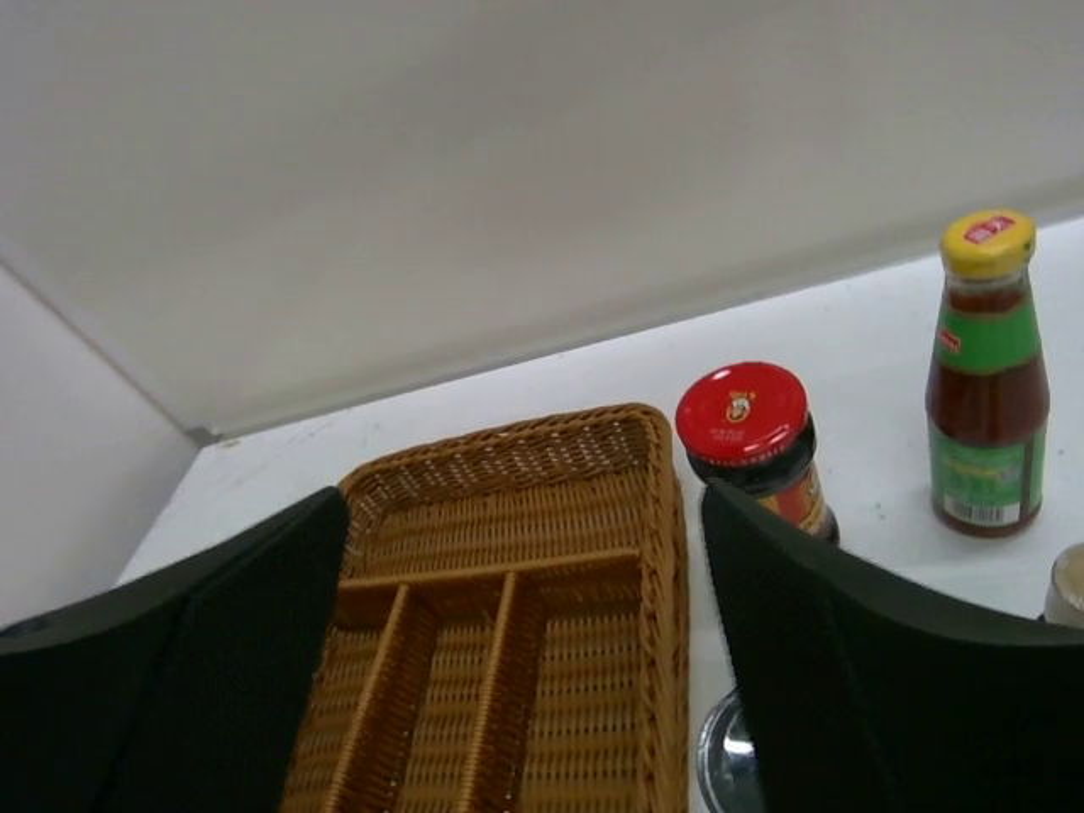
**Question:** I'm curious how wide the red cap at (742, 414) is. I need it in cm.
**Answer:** ~6.4 centimetres.

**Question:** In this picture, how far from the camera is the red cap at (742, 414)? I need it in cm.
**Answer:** ~33.1 centimetres.

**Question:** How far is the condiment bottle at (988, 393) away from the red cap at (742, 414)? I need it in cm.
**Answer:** ~11.0 centimetres.

